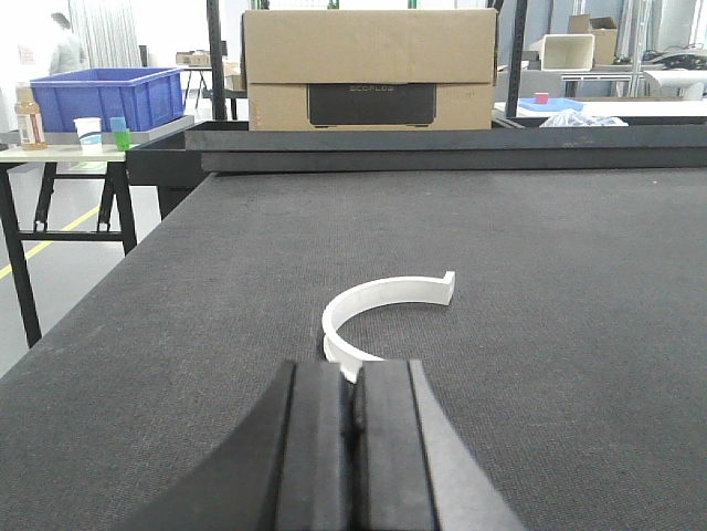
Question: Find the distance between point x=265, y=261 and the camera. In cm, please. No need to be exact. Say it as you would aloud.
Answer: sixty-three centimetres

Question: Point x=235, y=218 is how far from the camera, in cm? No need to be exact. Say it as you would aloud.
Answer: seventy-nine centimetres

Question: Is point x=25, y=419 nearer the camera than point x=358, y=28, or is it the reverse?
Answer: point x=25, y=419

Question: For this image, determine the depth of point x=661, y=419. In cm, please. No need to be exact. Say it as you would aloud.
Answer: thirty-five centimetres

